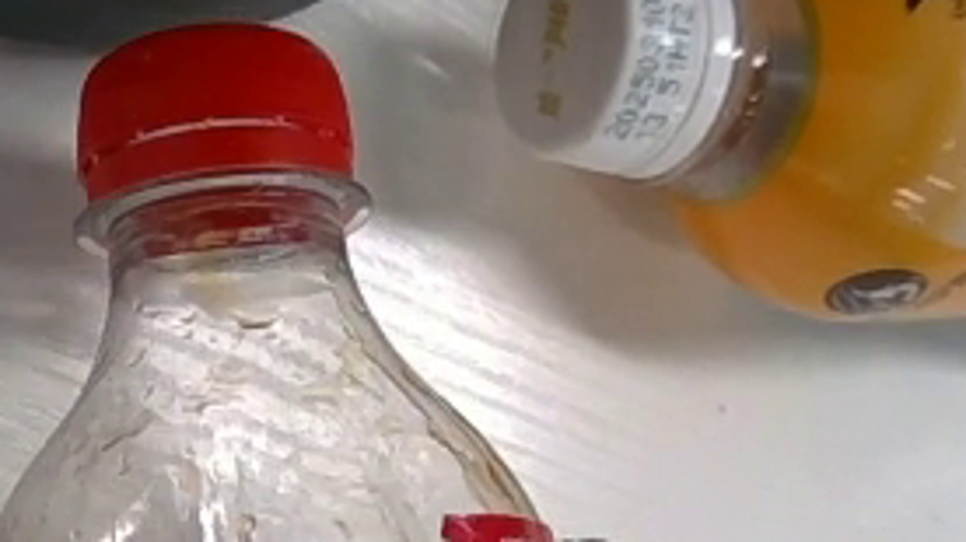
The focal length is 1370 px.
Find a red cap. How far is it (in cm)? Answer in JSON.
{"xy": [215, 96], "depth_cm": 13.3}
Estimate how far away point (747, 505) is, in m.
0.231
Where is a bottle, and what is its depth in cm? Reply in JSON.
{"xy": [908, 106], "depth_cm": 17.4}
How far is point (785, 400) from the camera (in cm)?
23.7
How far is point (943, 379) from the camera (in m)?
0.258
